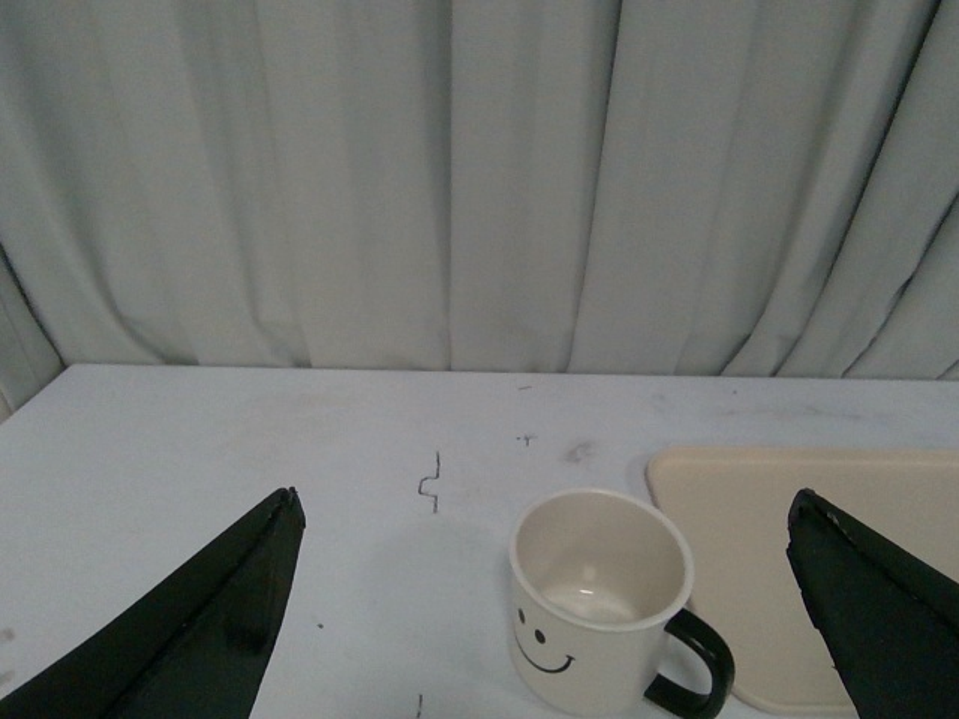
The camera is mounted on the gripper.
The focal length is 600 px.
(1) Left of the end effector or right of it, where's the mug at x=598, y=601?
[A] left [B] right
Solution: [B] right
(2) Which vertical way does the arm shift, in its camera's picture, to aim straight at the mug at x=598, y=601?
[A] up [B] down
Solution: [B] down
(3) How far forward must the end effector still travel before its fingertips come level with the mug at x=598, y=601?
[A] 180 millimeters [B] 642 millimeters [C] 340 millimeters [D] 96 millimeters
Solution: [A] 180 millimeters
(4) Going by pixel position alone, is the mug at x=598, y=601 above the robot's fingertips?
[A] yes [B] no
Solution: [B] no
